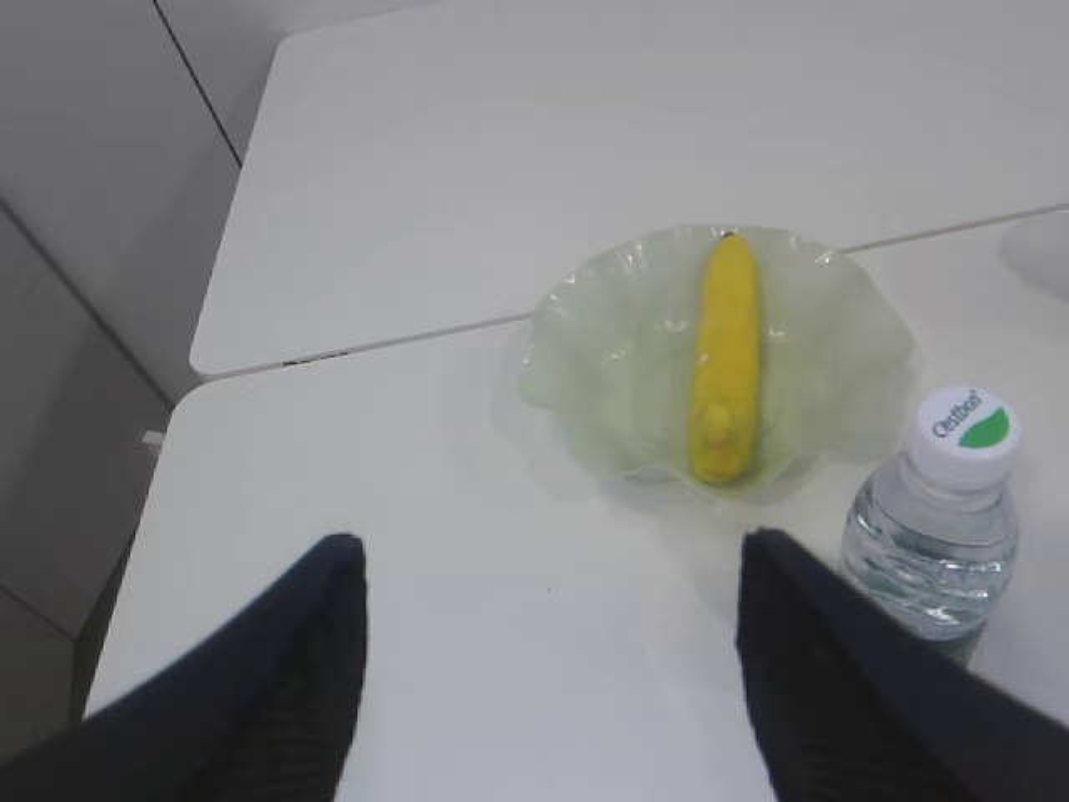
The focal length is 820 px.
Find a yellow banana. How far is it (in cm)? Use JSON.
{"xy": [722, 433], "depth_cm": 39.3}
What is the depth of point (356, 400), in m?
0.572
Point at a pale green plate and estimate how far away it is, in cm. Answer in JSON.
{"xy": [610, 360], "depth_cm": 53.8}
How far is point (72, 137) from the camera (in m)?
1.086
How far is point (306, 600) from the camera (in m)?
0.096
